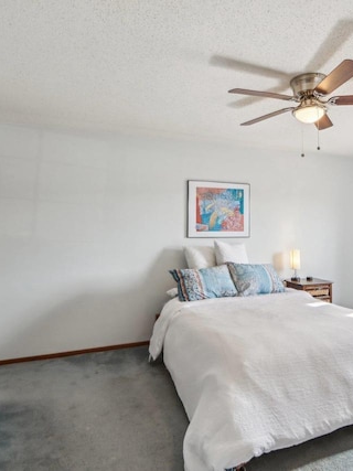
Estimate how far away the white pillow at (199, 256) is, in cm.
381.8
